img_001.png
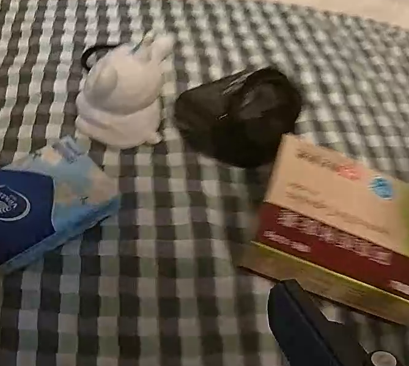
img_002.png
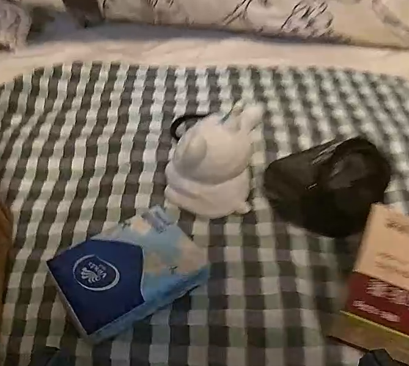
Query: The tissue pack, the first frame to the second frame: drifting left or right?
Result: Right
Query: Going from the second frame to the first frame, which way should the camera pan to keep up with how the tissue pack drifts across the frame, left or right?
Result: Left
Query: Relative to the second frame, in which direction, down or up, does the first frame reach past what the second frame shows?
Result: Down
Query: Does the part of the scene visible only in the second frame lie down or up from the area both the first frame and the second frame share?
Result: Up
